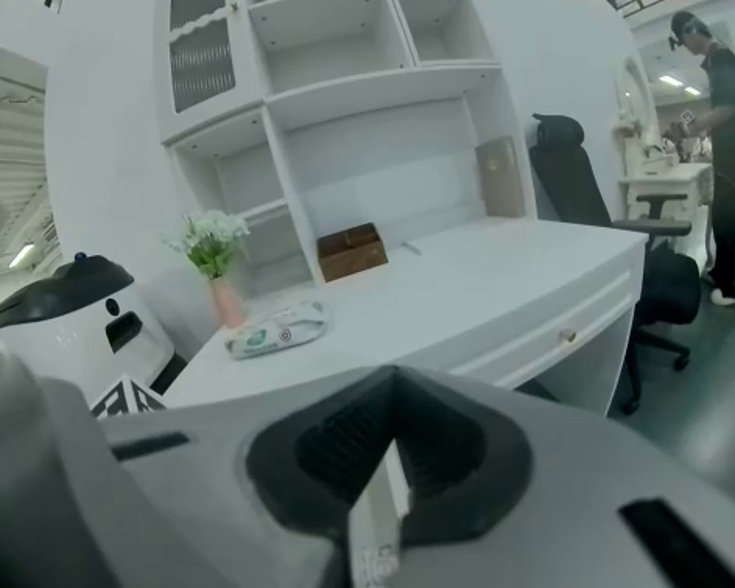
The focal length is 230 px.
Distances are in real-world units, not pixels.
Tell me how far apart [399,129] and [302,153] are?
34.4cm

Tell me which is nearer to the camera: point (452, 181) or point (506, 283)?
point (506, 283)

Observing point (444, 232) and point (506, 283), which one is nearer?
point (506, 283)

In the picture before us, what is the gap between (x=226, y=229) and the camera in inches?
18.01

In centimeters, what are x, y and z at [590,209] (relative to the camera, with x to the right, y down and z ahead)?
(96.3, -33.8, 70.0)

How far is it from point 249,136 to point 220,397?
66.4cm

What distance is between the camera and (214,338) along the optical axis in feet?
1.777

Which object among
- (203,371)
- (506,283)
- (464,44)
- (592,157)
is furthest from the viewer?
(592,157)

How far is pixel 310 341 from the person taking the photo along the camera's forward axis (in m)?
0.392

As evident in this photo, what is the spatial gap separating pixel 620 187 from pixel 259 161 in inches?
74.86

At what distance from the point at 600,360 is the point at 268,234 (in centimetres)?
114.2

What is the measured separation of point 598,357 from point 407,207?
0.808 metres

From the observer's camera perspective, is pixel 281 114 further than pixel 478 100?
No

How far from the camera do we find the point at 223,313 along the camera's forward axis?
1.822ft

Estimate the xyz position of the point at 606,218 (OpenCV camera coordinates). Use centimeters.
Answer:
(110.7, -31.3, 72.2)

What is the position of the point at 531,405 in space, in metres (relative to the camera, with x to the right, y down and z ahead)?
(0.053, 0.040, 0.065)

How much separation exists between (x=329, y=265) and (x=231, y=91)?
515 millimetres

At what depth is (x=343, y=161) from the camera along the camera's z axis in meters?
0.715

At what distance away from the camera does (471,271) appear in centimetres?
43.2

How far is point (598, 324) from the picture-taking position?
327mm

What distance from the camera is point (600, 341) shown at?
49.2 cm

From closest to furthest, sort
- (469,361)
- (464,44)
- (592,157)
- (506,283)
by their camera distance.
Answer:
(469,361), (506,283), (464,44), (592,157)

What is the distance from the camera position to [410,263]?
0.591m
